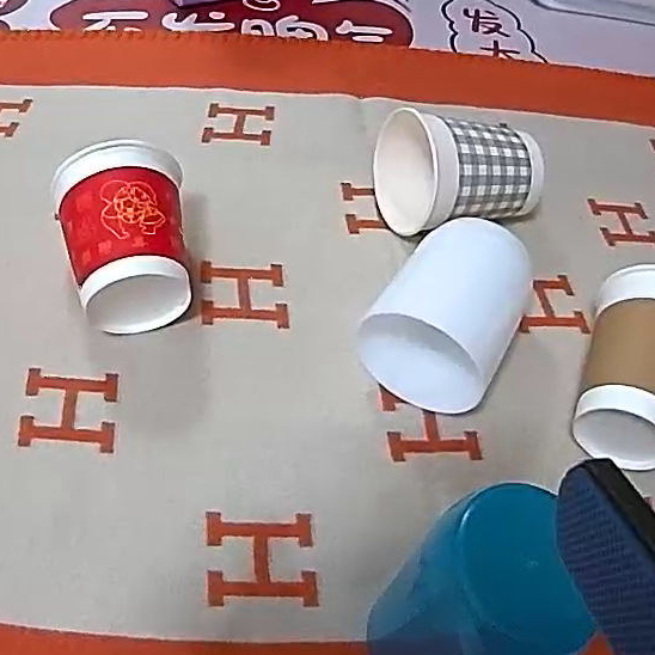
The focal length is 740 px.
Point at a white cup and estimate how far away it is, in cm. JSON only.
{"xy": [447, 311], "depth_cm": 32.1}
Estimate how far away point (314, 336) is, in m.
0.381
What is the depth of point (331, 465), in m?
0.330
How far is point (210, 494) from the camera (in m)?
0.318
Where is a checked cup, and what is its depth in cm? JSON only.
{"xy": [459, 171], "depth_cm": 39.2}
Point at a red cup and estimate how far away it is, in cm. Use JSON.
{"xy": [124, 237], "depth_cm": 34.6}
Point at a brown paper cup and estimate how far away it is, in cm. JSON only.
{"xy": [647, 362], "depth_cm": 30.5}
